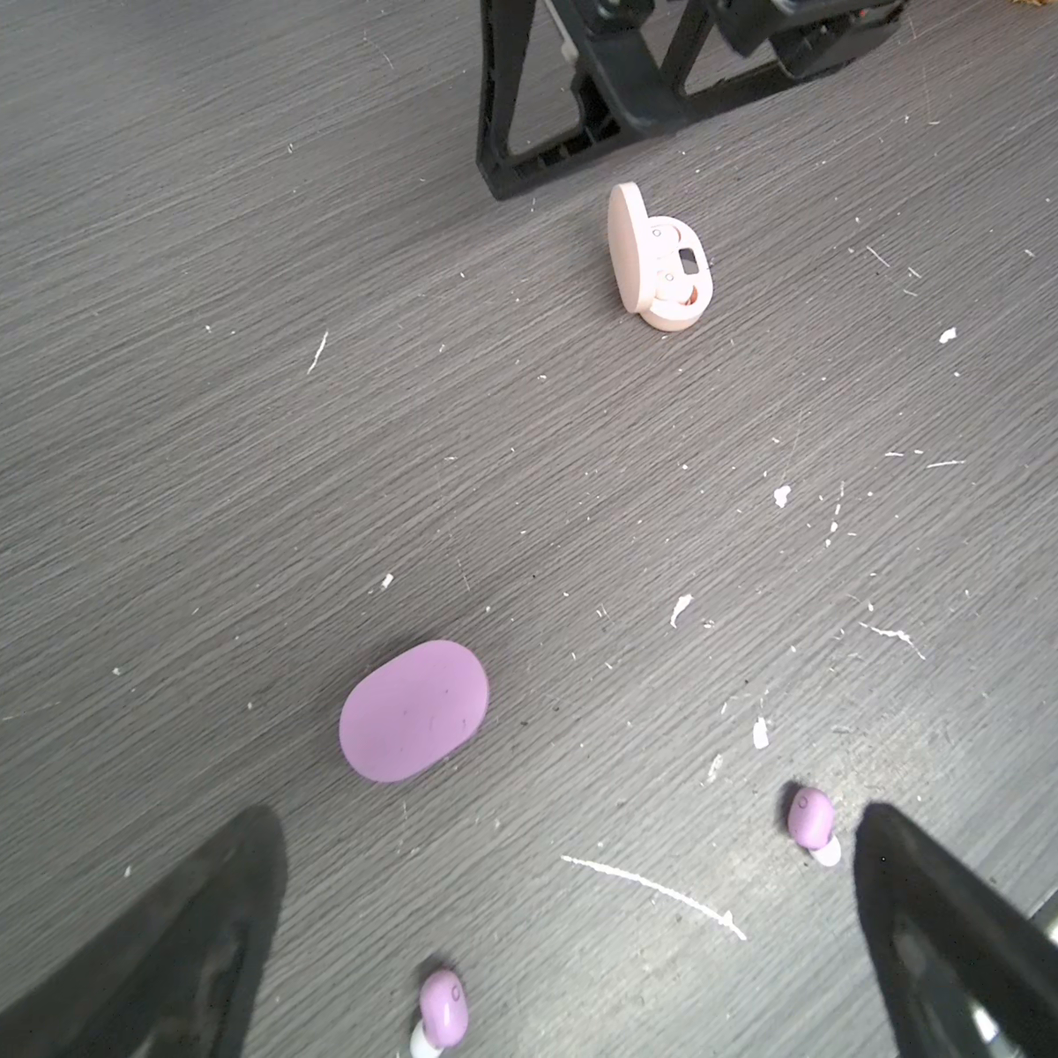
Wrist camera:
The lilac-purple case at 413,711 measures 4 cm across.
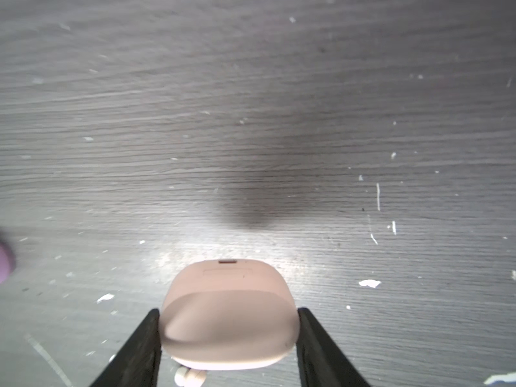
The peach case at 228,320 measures 5 cm across.
